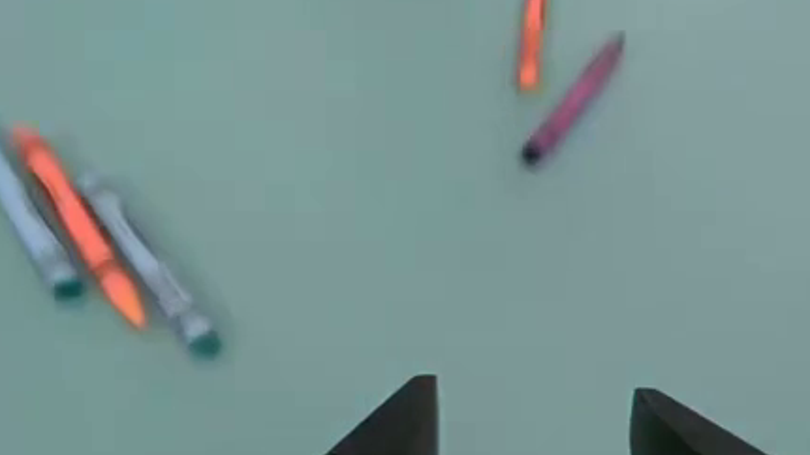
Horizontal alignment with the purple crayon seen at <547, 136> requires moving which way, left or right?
Right
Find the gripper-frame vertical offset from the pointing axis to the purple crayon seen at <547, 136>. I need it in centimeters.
3.6 cm up
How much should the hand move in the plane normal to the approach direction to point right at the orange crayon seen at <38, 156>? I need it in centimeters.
16.3 cm to the left / 3.3 cm up
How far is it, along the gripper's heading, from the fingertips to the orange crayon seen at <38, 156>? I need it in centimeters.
11.5 cm
